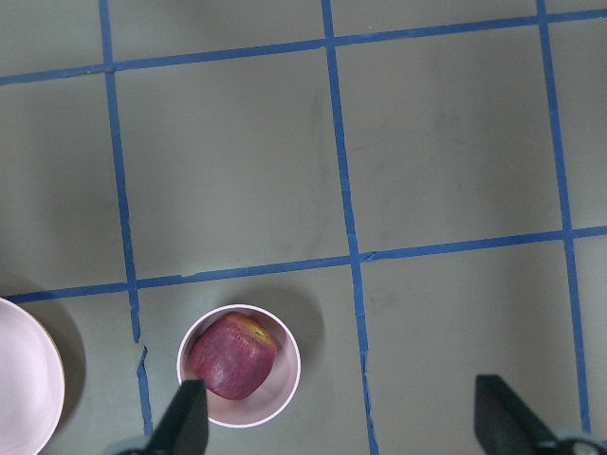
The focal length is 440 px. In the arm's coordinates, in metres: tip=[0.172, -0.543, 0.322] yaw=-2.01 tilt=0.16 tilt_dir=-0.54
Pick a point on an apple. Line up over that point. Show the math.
Apple: pixel (232, 355)
Going straight down, the gripper lands at: (315, 298)
Offset right in the image ≈ -0.080 m
Offset up in the image ≈ -0.045 m
Image right, in the arm's axes = (cos(yaw), sin(yaw)) = (cos(-2.01), sin(-2.01)) = (-0.425, -0.905)
Image up, in the arm's axes = (-sin(yaw), cos(yaw)) = (0.905, -0.425)
Move = offset right × image right + offset up × image up = -0.080 × (-0.425, -0.905) + (-0.045) × (0.905, -0.425) = (-0.007, 0.092) m
Target = tip + move = (0.172, -0.543) + (-0.007, 0.092) = (0.165, -0.451) m
Distance to move = √((-0.007)² + 0.092²) = 0.092 m
Lined up to begin with (within 0.02 m)? 0.092 ≥ 0.02, so no
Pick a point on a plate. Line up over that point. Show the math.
Plate: pixel (32, 379)
Going straight down, the gripper lands at: (315, 298)
Offset right in the image ≈ -0.306 m
Offset up in the image ≈ -0.080 m
Image right, in the arm's axes = (cos(yaw), sin(yaw)) = (cos(-2.01), sin(-2.01)) = (-0.425, -0.905)
Image up, in the arm's axes = (-sin(yaw), cos(yaw)) = (0.905, -0.425)
Move = offset right × image right + offset up × image up = -0.306 × (-0.425, -0.905) + (-0.080) × (0.905, -0.425) = (0.058, 0.311) m
Target = tip + move = (0.172, -0.543) + (0.058, 0.311) = (0.230, -0.232) m
Distance to move = √(0.058² + 0.311²) = 0.316 m
Lined up to begin with (within 0.02 m)? 0.316 ≥ 0.02, so no
